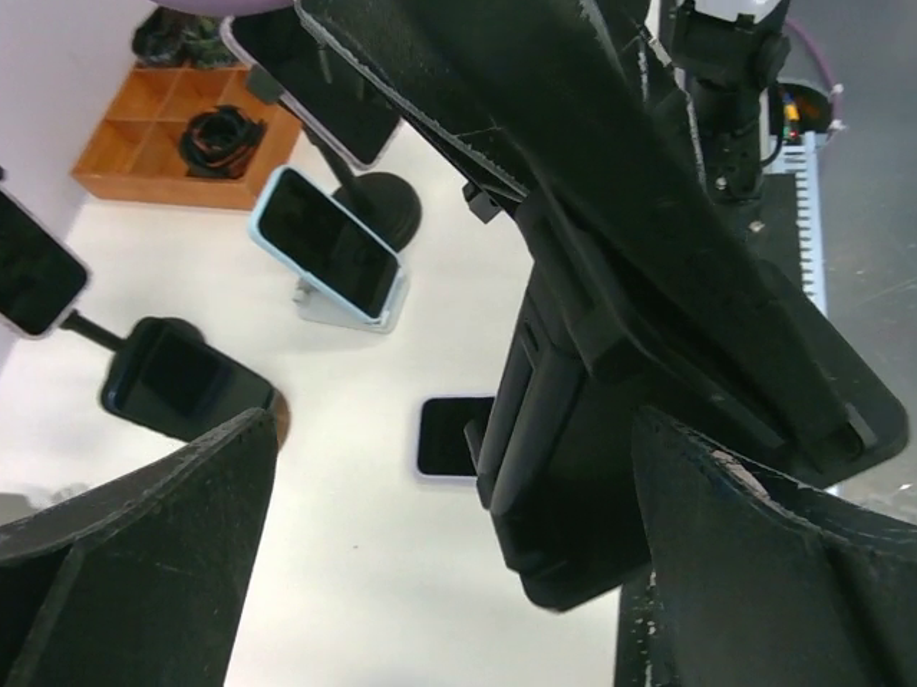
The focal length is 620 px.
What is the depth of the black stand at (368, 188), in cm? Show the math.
True size ≈ 14.6 cm
Edge pixels: (305, 133), (415, 228)
Apparent size = √((415 − 305)² + (228 − 133)²) = 145 px
Depth = focal length × true size ÷ apparent size = 620 × 14.6 ÷ 145 = 62.4 cm
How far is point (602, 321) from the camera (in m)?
0.115
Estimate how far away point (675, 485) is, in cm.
11.7
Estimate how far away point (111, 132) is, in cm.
78.1
